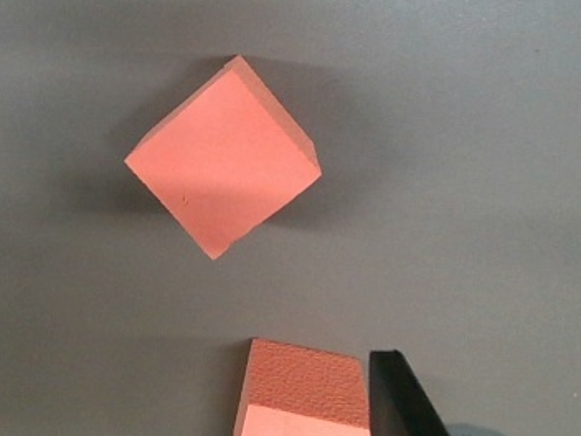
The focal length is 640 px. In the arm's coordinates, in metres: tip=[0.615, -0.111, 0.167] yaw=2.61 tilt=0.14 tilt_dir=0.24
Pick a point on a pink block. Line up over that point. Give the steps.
Pink block: pixel (230, 156)
Spot straight below the gripper: (223, 212)
Gap right in the picture: about 0.004 m
Gap up in the picture: about 0.025 m
Picture right, in the arm's axes = (cos(yaw), sin(yaw)) = (cos(2.61), sin(2.61)) = (-0.862, 0.507)
Picture up, in the arm's axes = (-sin(yaw), cos(yaw)) = (-0.507, -0.862)
Move = gap right * picture right + gap up * picture up = 0.004 * (-0.862, 0.507) + 0.025 * (-0.507, -0.862) = (-0.016, -0.020) m
Target = tip + move = (0.615, -0.111) + (-0.016, -0.020) = (0.599, -0.131) m
Length of the move = sqrt((-0.016)^2 + (-0.020)^2) = 0.026 m
Lined up already (within 0.02 m)? 0.026 >= 0.02, so no
